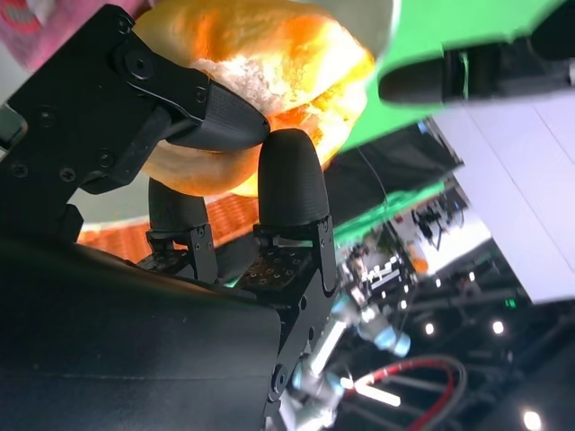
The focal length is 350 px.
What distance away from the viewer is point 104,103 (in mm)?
67

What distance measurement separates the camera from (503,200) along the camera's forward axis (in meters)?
2.521

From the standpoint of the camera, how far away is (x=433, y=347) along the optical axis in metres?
5.342

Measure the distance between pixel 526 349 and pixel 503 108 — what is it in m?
3.400

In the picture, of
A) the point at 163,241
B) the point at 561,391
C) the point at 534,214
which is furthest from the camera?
the point at 561,391

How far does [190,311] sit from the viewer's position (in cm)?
6.3

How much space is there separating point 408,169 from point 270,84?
3.398 feet

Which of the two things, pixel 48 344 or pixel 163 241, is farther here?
pixel 163 241

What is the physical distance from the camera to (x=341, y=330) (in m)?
1.543

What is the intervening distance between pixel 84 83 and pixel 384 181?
1.022m

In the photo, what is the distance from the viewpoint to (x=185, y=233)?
0.435ft

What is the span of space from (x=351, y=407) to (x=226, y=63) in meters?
5.938

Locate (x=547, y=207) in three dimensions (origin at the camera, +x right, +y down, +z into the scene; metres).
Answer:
(1.675, -0.046, 2.263)

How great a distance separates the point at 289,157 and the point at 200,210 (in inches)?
1.96

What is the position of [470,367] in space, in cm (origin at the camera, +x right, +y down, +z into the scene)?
(234.1, 201.7, 454.3)

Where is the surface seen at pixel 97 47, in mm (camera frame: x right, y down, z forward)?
(-38, -32, 66)

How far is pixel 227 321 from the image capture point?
0.225ft

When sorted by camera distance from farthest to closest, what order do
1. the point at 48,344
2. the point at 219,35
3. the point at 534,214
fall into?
1. the point at 534,214
2. the point at 219,35
3. the point at 48,344

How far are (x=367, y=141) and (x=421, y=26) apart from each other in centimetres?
67.9

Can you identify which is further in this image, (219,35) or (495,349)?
(495,349)

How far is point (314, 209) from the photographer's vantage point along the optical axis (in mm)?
112

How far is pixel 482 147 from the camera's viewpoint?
8.271 ft
